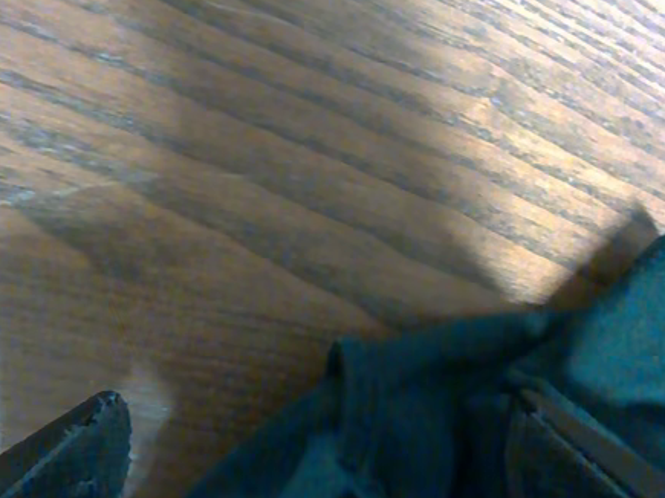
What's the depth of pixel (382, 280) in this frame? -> Its depth is about 12.9 cm.
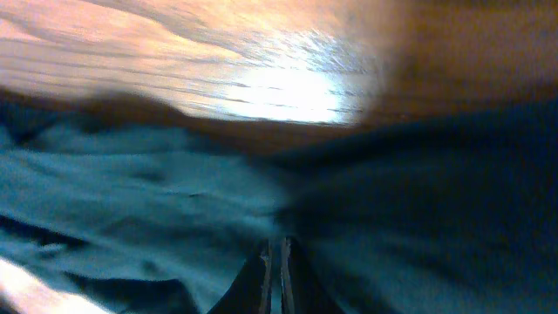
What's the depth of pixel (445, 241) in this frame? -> Its depth is about 9.4 cm.
